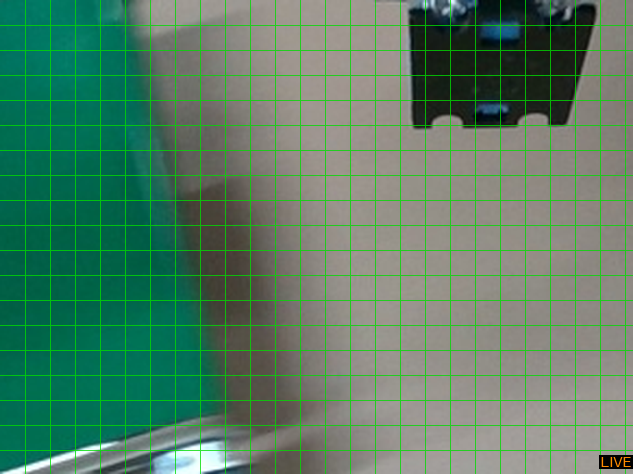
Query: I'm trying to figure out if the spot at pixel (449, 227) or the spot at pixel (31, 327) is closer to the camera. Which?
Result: spot at pixel (31, 327)
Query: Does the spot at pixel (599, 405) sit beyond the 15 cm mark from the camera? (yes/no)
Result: Yes.
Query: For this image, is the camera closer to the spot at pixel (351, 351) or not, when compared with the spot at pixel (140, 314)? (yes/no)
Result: No.
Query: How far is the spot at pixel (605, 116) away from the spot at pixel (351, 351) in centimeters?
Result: 12.9
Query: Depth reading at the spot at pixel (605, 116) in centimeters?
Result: 30.7
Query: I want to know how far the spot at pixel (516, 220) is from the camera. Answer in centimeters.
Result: 29.9
